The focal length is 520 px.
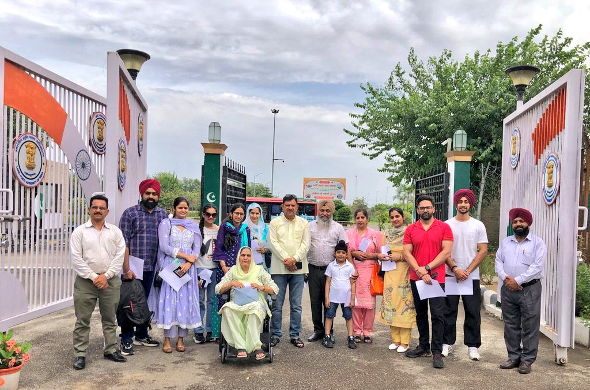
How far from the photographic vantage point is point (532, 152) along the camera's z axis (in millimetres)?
6379

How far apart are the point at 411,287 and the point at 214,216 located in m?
2.30

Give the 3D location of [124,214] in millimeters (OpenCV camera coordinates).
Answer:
(-1780, 201, 5387)

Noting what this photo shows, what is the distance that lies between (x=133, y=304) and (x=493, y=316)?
16.8 feet

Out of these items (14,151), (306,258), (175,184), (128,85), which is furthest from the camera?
(175,184)

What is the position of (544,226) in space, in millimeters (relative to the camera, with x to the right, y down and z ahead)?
(2772, 348, 5738)

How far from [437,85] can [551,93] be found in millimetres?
11874

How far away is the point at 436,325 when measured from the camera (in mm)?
5168

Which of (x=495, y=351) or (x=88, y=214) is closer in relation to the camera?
(x=495, y=351)

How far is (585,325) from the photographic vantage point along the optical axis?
563 cm

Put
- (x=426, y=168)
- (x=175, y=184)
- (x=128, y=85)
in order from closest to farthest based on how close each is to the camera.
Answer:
(x=128, y=85), (x=426, y=168), (x=175, y=184)

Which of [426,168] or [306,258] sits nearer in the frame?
[306,258]

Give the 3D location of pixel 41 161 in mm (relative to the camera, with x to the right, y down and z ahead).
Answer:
(-2636, -351, 5383)

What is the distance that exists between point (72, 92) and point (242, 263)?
292 cm

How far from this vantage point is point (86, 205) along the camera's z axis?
6.47m

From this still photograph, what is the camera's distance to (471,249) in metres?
5.31

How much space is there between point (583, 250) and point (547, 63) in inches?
417

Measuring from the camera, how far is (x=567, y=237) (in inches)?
200

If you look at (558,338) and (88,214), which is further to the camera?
(88,214)

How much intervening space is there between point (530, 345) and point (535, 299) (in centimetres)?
44

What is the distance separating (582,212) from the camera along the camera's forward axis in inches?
366

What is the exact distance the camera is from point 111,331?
4.92 metres

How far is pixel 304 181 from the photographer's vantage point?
39.5m
